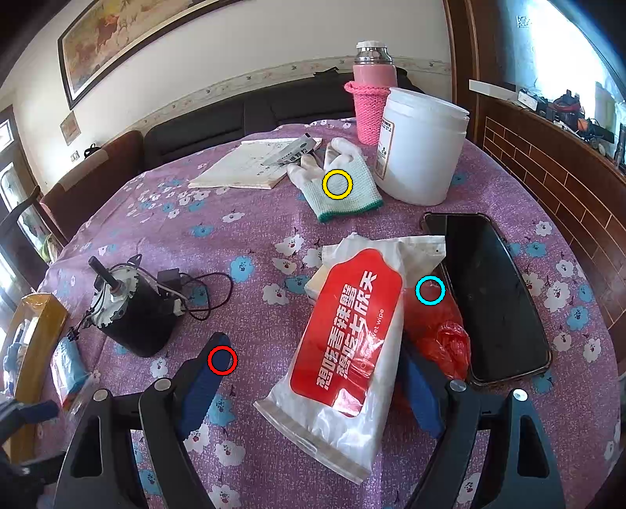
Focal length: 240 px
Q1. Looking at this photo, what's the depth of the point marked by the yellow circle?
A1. 226 millimetres.

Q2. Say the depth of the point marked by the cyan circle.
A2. 108 millimetres.

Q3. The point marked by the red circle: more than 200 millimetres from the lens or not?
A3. Nope.

